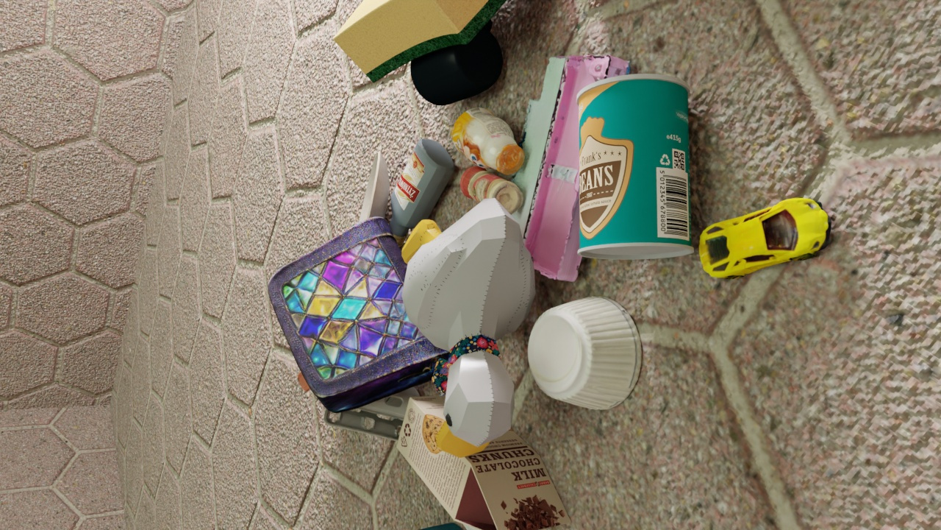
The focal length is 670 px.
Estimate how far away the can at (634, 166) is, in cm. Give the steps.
Opposite edges: (634, 74), (635, 258)
Actual span ~ 16.4 cm
Apparent span = sqrt((635 - 634)**2 + (258 - 74)**2) = 184 px
Depth = focal length * actual span / apparent span = 670 * 16.4 / 184 = 59.7 cm
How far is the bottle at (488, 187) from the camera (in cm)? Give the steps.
Opposite edges: (461, 176), (522, 204)
Actual span ~ 8.0 cm
Apparent span = sqrt((522 - 461)**2 + (204 - 176)**2) = 67 px
Depth = focal length * actual span / apparent span = 670 * 8.0 / 67 = 80.0 cm
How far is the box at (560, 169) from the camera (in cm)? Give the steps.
Opposite edges: (597, 56), (541, 275)
Actual span ~ 24.8 cm
Apparent span = sqrt((597 - 541)**2 + (275 - 56)**2) = 226 px
Depth = focal length * actual span / apparent span = 670 * 24.8 / 226 = 73.5 cm
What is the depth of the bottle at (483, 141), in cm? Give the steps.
Opposite edges: (455, 120), (522, 165)
Actual span ~ 9.5 cm
Apparent span = sqrt((522 - 455)**2 + (165 - 120)**2) = 81 px
Depth = focal length * actual span / apparent span = 670 * 9.5 / 81 = 78.6 cm
